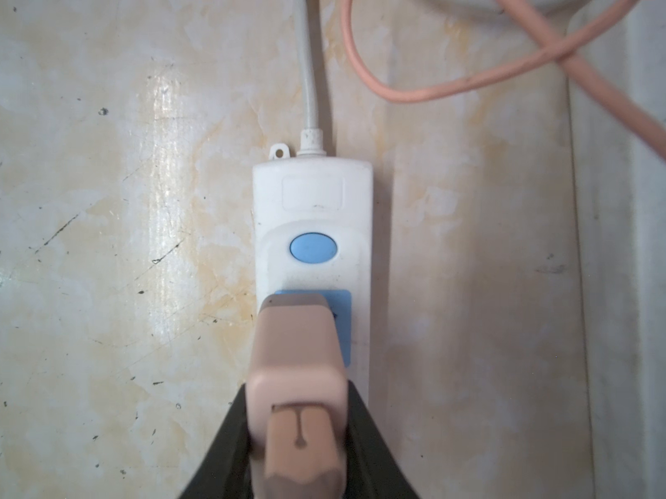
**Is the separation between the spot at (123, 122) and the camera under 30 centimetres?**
yes

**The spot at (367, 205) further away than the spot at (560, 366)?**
no

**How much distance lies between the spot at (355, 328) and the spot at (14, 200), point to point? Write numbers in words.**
nineteen centimetres

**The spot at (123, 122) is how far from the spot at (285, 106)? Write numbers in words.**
eight centimetres

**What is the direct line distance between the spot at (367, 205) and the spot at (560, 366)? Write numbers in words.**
fourteen centimetres

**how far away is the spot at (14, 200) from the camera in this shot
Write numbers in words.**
thirteen centimetres

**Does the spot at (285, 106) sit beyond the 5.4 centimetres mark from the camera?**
yes

